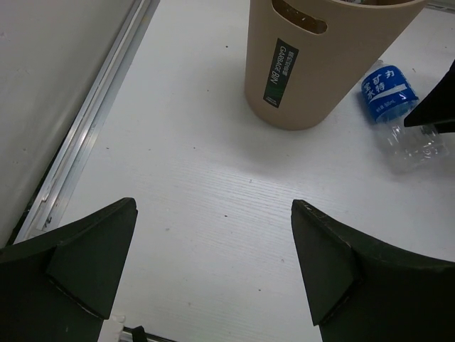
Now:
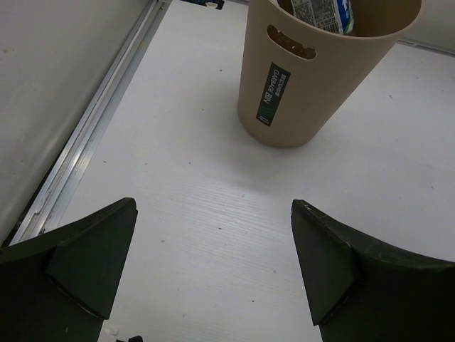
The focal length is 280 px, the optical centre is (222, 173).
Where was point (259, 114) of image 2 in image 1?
[267, 95]
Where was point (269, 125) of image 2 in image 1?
[277, 106]
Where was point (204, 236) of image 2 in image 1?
[209, 224]
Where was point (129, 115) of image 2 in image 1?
[131, 99]
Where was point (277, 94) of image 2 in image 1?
[285, 73]
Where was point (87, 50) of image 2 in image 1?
[85, 30]
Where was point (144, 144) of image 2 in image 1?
[147, 129]
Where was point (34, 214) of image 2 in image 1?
[41, 201]
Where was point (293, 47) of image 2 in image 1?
[303, 19]
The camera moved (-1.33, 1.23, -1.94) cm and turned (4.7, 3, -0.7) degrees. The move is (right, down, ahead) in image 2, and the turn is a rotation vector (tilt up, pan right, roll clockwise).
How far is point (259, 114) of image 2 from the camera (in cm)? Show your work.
Match in image 1: (267, 95)
Lens distortion: small
Corrected for the turn = (267, 95) rotated by (-4.7, -3, 0.7) degrees = (252, 120)
Parallax in x = 252 - 259 = -7 px, too small to triangulate
Depth ≈ 43.1 cm
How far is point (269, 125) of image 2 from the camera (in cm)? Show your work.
Match in image 1: (277, 106)
Lens distortion: small
Corrected for the turn = (277, 106) rotated by (-4.7, -3, 0.7) degrees = (262, 131)
Parallax in x = 262 - 269 = -7 px, too small to triangulate
Depth ≈ 43.8 cm
